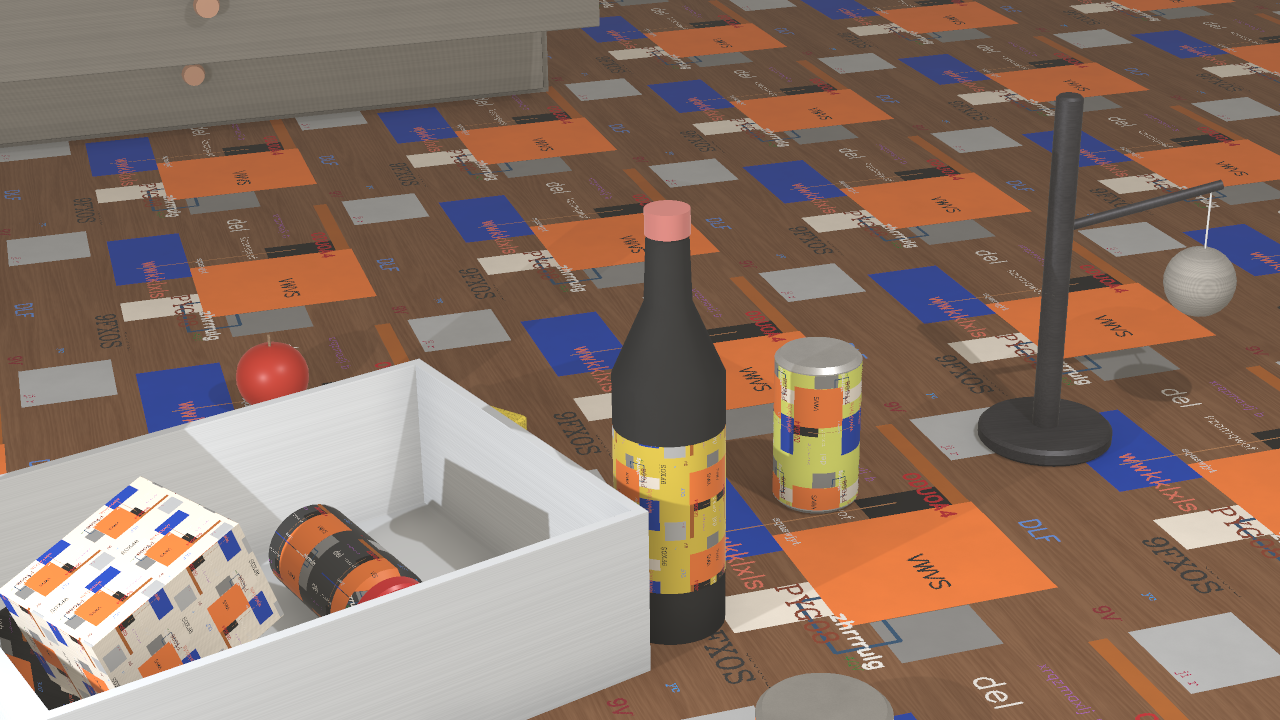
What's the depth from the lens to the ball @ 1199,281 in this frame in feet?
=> I'd estimate 5.2 ft.
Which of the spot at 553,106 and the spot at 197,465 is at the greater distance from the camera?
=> The spot at 553,106, it's more distant.
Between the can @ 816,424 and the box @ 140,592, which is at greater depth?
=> That's the can.
